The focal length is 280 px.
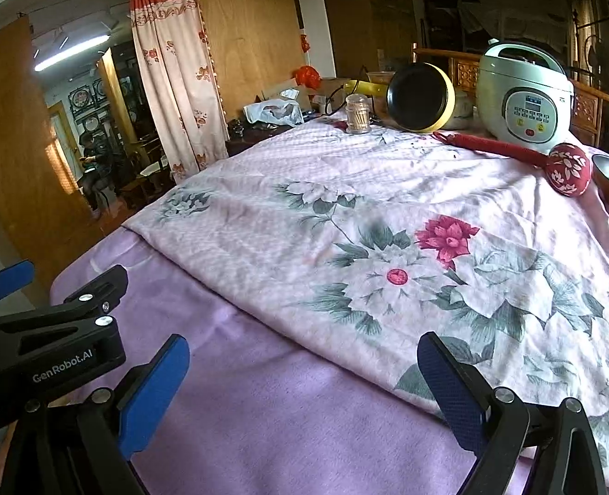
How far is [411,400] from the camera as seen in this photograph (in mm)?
139

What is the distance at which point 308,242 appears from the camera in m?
0.26

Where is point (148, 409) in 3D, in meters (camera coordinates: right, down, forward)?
(-0.048, 0.050, 0.067)

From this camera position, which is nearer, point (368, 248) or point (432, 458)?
point (432, 458)

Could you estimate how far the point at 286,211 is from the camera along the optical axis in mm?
307

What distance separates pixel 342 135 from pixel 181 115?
4.863ft

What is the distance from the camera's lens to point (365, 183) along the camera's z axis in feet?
1.13

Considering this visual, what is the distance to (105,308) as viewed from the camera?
0.363 feet

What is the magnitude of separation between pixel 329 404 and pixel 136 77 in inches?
167.80

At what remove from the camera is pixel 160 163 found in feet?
9.02

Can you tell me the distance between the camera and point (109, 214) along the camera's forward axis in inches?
113.38

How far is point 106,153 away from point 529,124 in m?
4.20

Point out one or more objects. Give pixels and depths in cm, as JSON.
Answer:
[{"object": "floral sheet", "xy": [395, 265], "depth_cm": 22.7}, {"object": "table", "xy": [257, 427], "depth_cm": 14.1}]

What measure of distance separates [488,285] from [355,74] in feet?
8.08

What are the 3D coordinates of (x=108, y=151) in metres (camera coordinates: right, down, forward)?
(-2.647, -1.322, 3.012)

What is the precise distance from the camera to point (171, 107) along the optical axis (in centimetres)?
147.1

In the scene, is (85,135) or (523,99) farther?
(85,135)

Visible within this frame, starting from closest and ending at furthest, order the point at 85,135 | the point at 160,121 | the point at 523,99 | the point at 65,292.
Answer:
the point at 65,292 → the point at 523,99 → the point at 160,121 → the point at 85,135
